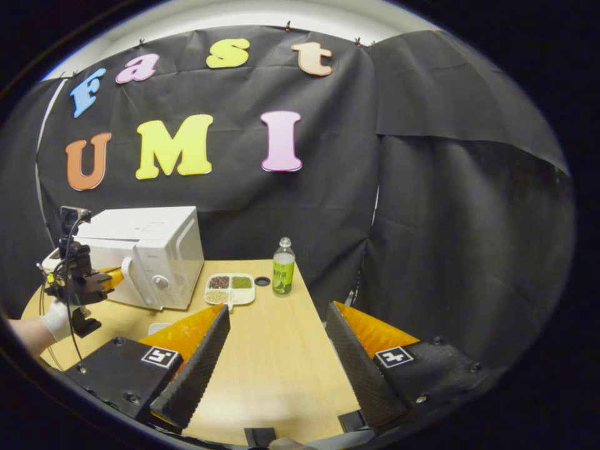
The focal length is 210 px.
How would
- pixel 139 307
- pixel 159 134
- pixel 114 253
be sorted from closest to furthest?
pixel 114 253 → pixel 139 307 → pixel 159 134

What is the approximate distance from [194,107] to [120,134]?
1.213 feet

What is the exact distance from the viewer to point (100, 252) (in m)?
0.32

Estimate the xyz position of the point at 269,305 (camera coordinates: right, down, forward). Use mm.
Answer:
(-86, 273, 543)

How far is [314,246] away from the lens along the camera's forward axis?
923 mm

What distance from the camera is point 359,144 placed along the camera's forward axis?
30.59 inches

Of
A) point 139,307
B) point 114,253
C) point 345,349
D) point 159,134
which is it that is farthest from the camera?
point 159,134

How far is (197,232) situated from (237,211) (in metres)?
0.22

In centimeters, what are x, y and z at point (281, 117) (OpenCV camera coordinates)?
(-5.8, -49.9, 70.3)

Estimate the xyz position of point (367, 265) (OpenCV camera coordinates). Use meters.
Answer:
(0.344, 0.229, 0.949)

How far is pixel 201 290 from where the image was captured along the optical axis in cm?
56.4

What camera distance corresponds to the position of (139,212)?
0.56 meters

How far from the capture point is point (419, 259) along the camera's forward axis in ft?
2.17

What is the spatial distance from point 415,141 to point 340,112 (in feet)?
1.13

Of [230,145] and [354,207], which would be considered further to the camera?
[354,207]

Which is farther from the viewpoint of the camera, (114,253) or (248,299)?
(248,299)

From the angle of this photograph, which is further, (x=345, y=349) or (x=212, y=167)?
(x=212, y=167)

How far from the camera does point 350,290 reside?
3.544 feet

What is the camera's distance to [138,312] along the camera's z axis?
386mm

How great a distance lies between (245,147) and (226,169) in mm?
129

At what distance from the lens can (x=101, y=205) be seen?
1.920 ft

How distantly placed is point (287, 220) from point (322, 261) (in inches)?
11.68

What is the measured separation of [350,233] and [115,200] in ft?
3.69
